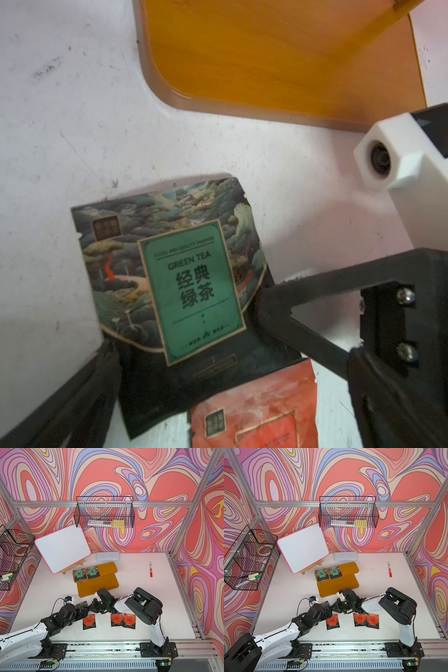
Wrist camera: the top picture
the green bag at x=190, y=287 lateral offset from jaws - 0.02 meters left
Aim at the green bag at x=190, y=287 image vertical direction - up
